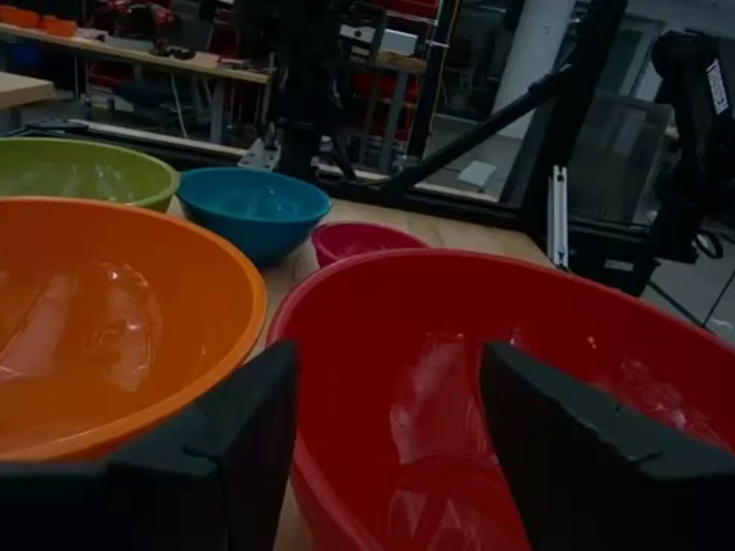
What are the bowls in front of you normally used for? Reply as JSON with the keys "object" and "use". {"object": "bowl", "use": "holding, mixing or serving food"}
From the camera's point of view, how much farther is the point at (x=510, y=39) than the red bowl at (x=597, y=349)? 440.4 cm.
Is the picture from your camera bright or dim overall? Fairly dim
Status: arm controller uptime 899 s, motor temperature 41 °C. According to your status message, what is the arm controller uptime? The arm controller uptime is 899 s.
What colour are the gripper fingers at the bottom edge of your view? Black
